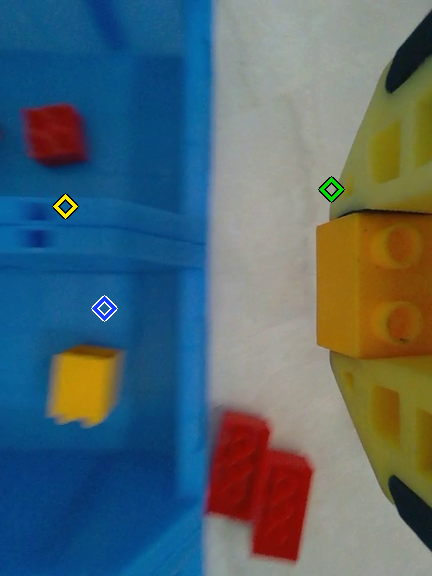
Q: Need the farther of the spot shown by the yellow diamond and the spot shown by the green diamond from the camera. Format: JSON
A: {"value": "spot shown by the green diamond"}
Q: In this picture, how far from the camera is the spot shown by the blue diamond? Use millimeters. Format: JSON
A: {"value_mm": 244}
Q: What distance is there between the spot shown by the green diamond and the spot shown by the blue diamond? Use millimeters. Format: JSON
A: {"value_mm": 179}
